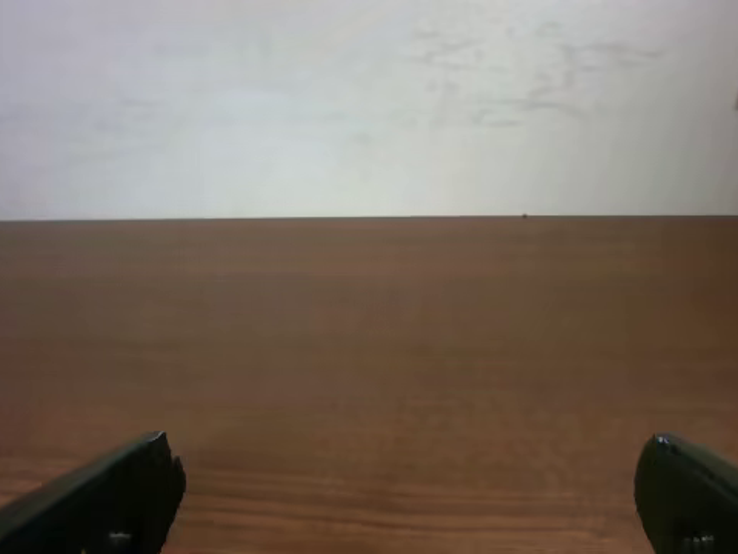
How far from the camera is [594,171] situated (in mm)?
575

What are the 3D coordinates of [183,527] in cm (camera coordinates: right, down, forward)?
(-10.0, 13.5, 27.7)

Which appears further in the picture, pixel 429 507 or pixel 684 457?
pixel 429 507

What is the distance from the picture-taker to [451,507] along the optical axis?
0.273 m

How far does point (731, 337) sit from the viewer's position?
37.9cm

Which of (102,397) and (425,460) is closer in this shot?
(425,460)

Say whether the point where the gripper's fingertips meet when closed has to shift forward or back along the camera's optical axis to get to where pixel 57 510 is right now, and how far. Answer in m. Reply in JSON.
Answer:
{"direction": "back", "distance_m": 0.027}

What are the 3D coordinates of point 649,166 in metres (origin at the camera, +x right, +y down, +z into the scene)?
(0.333, -0.131, 0.566)

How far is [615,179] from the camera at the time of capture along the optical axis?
0.577m

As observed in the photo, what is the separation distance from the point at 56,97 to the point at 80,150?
0.062 metres

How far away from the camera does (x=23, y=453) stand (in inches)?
13.13

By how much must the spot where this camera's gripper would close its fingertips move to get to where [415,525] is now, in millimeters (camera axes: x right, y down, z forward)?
(19, 99, 171)

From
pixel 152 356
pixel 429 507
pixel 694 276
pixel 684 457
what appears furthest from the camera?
pixel 694 276

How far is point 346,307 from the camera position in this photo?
18.01 inches

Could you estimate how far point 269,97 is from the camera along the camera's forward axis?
1.888 feet

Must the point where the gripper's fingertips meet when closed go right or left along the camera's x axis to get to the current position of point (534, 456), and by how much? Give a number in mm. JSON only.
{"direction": "right", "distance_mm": 94}

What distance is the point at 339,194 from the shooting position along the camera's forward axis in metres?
0.625

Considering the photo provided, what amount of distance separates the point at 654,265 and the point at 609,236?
0.072 meters

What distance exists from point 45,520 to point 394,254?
48.3 centimetres

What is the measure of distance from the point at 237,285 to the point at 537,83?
1.266 ft

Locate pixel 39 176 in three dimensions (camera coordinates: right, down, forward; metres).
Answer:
(-0.414, -0.127, 0.656)

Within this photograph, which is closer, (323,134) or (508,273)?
(508,273)

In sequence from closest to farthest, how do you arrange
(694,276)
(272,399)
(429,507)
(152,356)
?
(429,507) < (272,399) < (152,356) < (694,276)

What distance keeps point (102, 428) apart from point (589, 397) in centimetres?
33.2

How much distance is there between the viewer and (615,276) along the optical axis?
0.474 metres

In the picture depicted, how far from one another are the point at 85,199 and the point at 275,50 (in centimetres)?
32.2

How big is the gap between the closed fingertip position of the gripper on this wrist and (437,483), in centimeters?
21.2
